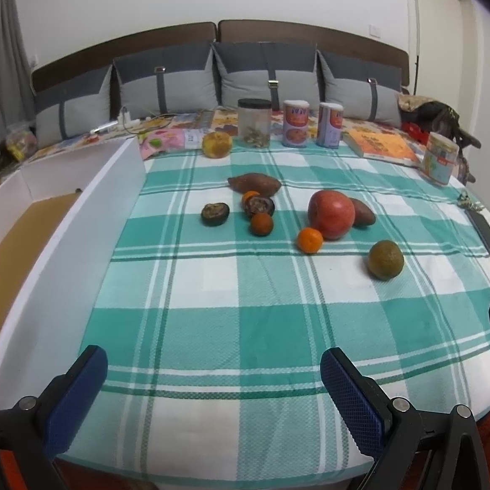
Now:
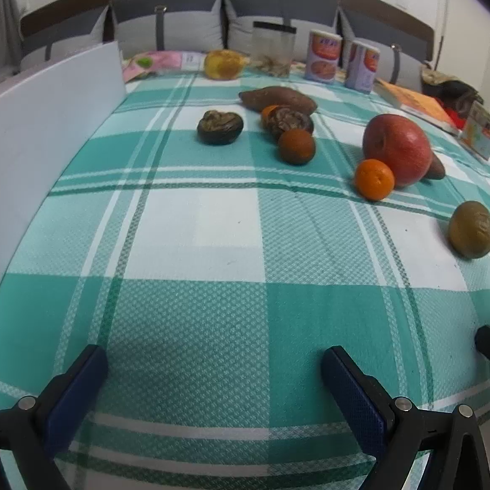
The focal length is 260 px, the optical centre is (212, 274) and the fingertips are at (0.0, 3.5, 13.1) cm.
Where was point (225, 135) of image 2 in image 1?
[218, 220]
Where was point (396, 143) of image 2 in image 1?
[324, 213]
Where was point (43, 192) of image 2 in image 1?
[107, 259]
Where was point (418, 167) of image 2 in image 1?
[342, 225]
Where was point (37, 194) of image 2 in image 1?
[104, 261]
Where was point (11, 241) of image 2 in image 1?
[94, 289]
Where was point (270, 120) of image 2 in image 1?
[245, 207]
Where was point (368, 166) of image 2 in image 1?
[305, 233]
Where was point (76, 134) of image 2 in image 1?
[119, 217]
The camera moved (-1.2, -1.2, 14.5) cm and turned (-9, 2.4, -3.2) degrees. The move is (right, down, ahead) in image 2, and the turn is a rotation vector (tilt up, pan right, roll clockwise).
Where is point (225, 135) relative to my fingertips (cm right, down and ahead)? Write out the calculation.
In image 1: (218, 220)
Lens distortion: too large to triangulate
Depth ~ 20.2 cm
Right of the camera ~ 1.2 cm
Down from the camera ~ -12.0 cm
Offset = (right, down, depth) - fingertips = (1.2, -12.0, 20.2) - (0.0, 3.5, 13.1) = (1.2, -15.5, 7.1) cm
Between the fingers? no
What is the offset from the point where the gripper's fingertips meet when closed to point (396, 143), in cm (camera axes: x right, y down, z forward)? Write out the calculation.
In image 1: (324, 213)
Lens distortion: too large to triangulate
Depth ~ 14.9 cm
Right of the camera ~ 14.8 cm
Down from the camera ~ -10.4 cm
Offset = (right, down, depth) - fingertips = (14.8, -10.4, 14.9) - (0.0, 3.5, 13.1) = (14.8, -13.9, 1.8) cm
Between the fingers? no
